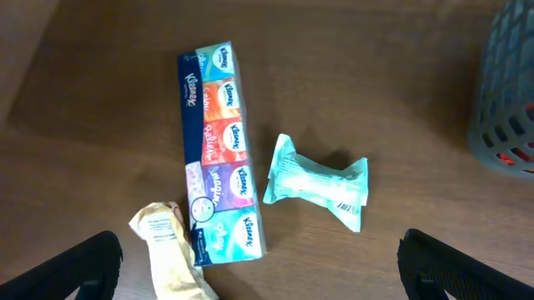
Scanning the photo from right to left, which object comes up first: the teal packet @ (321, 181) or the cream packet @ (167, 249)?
the teal packet

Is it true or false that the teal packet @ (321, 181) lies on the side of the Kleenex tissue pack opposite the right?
false

